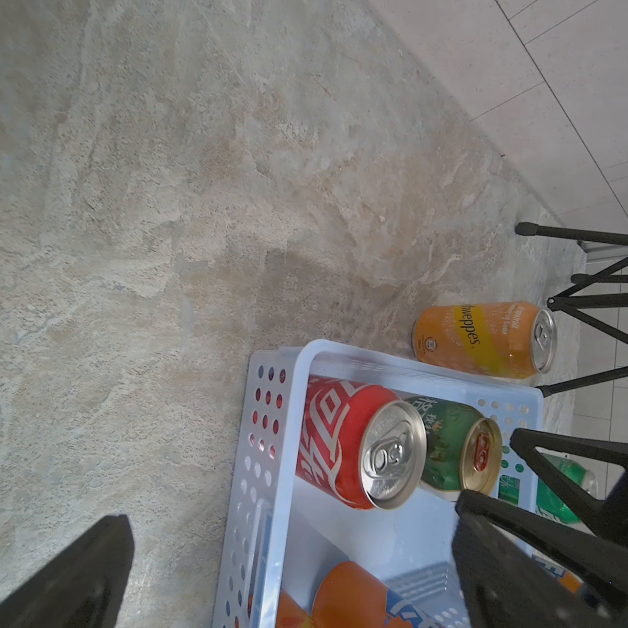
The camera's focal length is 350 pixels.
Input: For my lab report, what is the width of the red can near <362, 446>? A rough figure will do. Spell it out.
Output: seven centimetres
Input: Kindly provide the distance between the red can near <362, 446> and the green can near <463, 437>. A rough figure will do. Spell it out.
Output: ten centimetres
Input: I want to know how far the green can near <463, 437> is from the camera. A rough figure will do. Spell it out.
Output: twenty-three centimetres
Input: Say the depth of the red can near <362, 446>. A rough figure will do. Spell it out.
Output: seventeen centimetres
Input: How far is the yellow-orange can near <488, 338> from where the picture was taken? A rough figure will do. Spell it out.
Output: thirty centimetres
